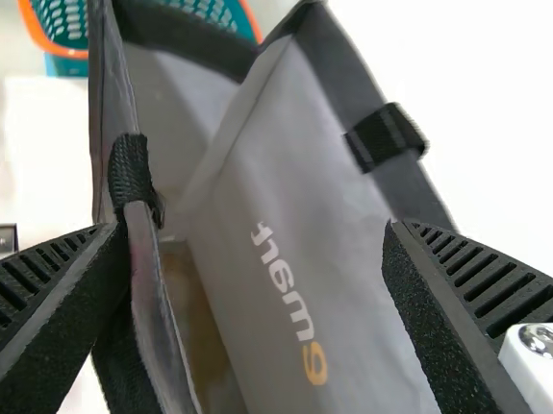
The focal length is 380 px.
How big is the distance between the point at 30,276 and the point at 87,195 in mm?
471

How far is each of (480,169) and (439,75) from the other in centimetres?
15.2

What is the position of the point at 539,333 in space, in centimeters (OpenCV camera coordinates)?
(4.3, 2.1, 6.1)

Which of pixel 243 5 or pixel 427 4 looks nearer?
pixel 427 4

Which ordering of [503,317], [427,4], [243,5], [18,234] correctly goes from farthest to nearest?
[243,5] > [427,4] > [18,234] > [503,317]

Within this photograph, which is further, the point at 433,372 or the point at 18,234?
the point at 18,234

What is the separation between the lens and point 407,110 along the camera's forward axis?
0.608 meters

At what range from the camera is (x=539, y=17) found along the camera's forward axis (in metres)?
0.424

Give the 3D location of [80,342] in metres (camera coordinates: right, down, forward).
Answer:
(-0.044, 0.030, 0.085)

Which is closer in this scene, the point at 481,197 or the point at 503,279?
the point at 503,279

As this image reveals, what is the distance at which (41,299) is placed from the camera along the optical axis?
0.255 feet

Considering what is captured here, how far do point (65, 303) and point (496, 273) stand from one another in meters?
0.093

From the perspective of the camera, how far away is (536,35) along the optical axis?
430mm

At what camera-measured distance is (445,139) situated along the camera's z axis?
553mm

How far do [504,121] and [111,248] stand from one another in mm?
516

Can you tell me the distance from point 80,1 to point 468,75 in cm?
61.8

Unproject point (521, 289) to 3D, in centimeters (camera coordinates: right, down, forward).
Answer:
(5.1, 1.7, 7.6)

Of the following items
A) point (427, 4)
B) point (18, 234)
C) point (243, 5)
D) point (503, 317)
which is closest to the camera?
point (503, 317)

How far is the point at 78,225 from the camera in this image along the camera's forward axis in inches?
19.32

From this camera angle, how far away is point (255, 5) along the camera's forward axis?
2.809 ft

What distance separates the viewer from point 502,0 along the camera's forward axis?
45.4 cm

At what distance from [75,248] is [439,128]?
0.561m

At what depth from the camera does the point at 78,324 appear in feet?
0.276
